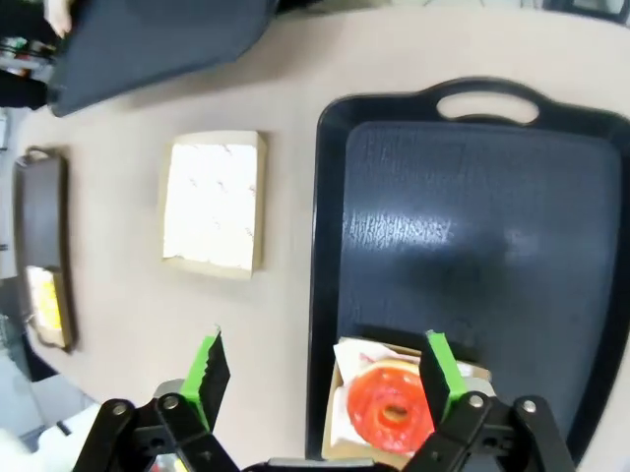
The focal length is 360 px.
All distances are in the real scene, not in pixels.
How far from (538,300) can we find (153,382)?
510 mm

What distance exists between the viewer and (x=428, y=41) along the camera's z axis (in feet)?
0.904

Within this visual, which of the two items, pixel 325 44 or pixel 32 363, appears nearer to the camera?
pixel 325 44

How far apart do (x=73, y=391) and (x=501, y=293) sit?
10.616ft

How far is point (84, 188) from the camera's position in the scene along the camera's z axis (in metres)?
0.496

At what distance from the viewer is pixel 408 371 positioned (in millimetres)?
280

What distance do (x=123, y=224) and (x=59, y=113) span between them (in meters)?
0.183

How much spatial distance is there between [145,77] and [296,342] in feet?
1.012

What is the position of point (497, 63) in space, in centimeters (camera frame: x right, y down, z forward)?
(15.7, -15.7, 25.4)

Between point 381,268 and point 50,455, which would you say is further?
point 50,455

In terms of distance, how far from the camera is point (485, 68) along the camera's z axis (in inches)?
10.19

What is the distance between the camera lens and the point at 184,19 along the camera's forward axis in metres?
0.271

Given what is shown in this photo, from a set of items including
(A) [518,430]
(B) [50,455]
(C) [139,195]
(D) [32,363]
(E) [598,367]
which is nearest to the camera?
(A) [518,430]

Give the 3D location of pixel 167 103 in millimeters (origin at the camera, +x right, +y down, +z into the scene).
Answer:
(-187, -178, 402)

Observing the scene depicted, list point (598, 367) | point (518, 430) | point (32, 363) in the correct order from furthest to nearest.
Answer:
point (32, 363)
point (598, 367)
point (518, 430)

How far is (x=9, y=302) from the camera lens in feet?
3.684

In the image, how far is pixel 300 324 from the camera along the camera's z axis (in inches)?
14.06

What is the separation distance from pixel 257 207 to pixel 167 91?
210 millimetres

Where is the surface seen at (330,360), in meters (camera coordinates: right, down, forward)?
(0.014, 0.113, 0.337)

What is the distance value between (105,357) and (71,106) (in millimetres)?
414

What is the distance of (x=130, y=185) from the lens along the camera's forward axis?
1.450ft

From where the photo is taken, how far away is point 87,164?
1.602 ft

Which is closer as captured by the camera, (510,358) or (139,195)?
(510,358)
